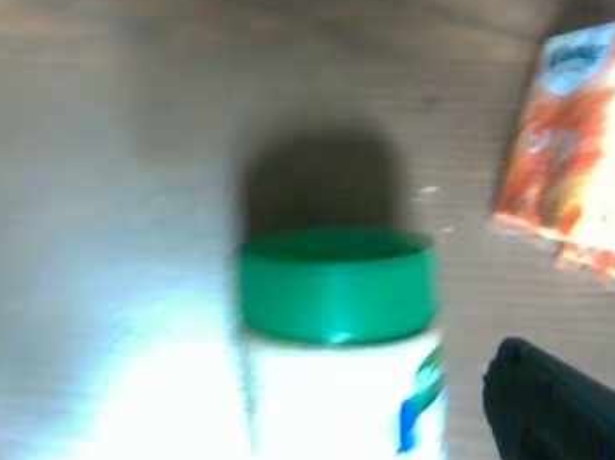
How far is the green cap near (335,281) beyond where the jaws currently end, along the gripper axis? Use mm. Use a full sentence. In the pointing direction, the distance still to close between the jaws and the green cap near (335,281) is 60 millimeters.
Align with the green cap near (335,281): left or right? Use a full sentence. Horizontally, the green cap near (335,281) is offset from the gripper to the right.
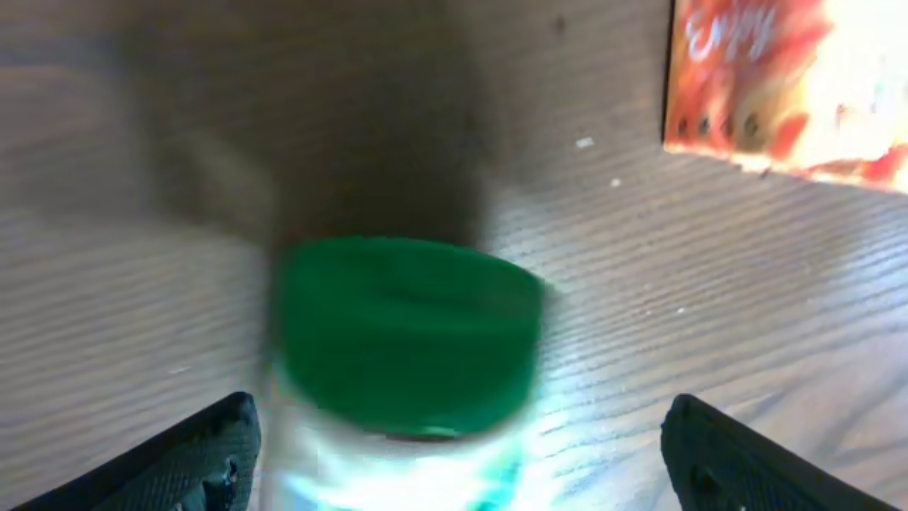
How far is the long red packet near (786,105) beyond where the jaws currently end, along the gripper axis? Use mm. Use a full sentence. In the pointing direction, the distance still to close between the jaws and the long red packet near (786,105) is 40 millimeters.
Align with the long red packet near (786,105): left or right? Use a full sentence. Horizontally, the long red packet near (786,105) is offset from the gripper to the right.
